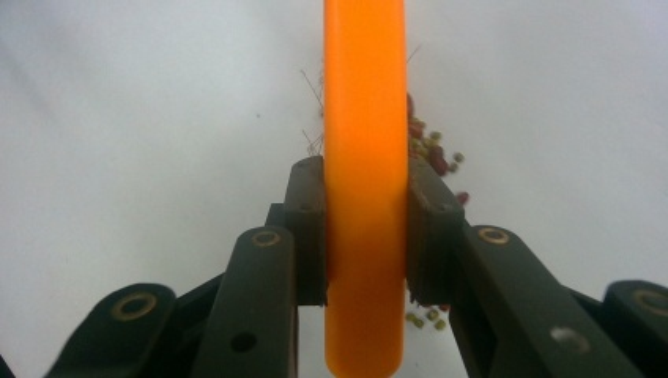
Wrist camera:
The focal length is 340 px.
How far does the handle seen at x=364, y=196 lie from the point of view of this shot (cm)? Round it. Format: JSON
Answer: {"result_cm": 8}
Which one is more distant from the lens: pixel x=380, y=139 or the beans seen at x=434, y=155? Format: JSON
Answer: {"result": "beans seen at x=434, y=155"}
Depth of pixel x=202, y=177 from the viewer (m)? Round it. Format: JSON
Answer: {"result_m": 0.19}
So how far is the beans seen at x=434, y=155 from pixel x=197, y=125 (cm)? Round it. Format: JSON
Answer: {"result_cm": 13}
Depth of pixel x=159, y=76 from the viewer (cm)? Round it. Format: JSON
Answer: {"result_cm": 20}
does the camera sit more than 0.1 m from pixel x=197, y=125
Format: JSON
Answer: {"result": true}
